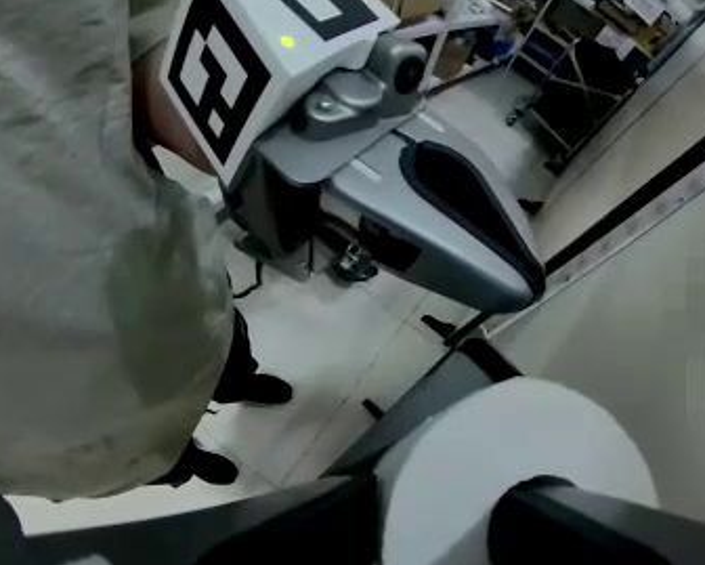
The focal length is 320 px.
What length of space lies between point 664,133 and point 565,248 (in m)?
0.381

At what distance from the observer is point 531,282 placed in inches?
5.19

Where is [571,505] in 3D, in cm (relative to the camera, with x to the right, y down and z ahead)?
(4.8, 5.2, 5.1)

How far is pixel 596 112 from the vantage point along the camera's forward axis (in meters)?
1.577

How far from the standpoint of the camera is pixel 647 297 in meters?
0.230

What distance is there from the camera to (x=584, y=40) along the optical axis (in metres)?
1.506

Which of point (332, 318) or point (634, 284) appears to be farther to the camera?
point (332, 318)

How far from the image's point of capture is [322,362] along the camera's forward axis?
111.1 cm

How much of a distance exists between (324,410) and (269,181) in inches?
40.19

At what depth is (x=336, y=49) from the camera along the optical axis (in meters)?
0.104

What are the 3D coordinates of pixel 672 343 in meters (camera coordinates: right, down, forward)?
(0.215, 0.037, 0.143)

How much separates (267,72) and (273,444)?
107.2cm

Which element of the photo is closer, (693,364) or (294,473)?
(693,364)

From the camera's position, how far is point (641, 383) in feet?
0.471

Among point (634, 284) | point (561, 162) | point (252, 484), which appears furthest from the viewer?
point (561, 162)

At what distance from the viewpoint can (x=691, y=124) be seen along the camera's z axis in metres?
0.359

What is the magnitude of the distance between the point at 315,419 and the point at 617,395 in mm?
989

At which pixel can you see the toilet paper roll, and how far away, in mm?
[479, 477], 68 mm
